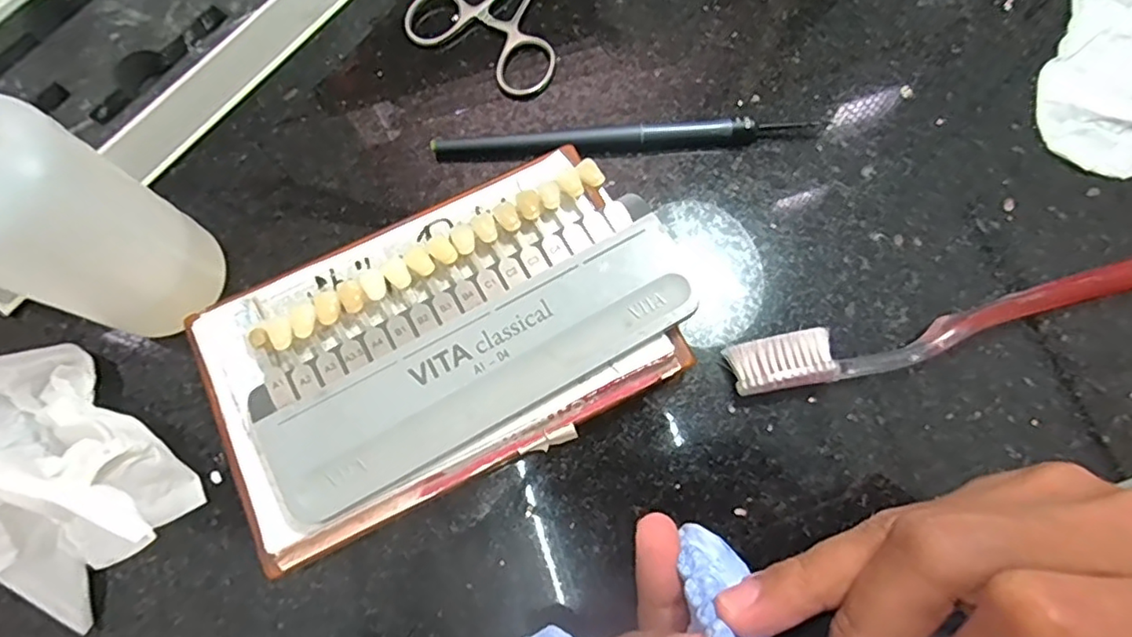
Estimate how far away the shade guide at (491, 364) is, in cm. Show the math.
Opposite edges: (249, 441), (673, 239)
True span parallel to the image plane ≈ 15.7 cm
Span in the image = √((673 - 249)² + (441 - 239)²) = 470 px
Focal length ≈ 600 px
Depth = focal length × true span / span in the image = 600 × 15.7 / 470 = 20.0 cm
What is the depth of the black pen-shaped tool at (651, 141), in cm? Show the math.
Opposite edges: (432, 151), (827, 123)
True span parallel to the image plane ≈ 15.9 cm
Span in the image = √((827 - 432)² + (151 - 123)²) = 396 px
Depth = focal length × true span / span in the image = 600 × 15.9 / 396 = 24.1 cm
